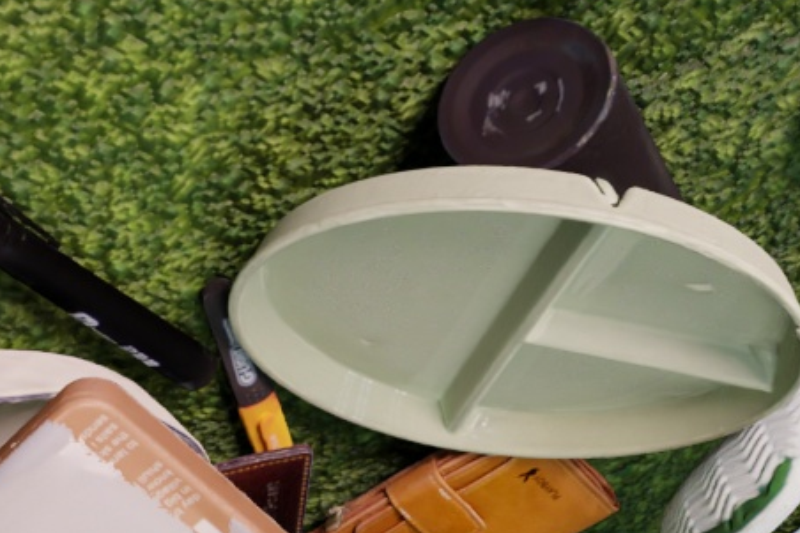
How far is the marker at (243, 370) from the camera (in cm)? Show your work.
Edge pixels: (208, 279), (275, 450)
True size across the line of sight: about 7.8 cm
Apparent size = sqrt((275 - 208)^2 + (450 - 279)^2) = 184 px
Focal length: about 1620 px
Depth = focal length * true size / apparent size = 1620 * 7.8 / 184 = 68.7 cm
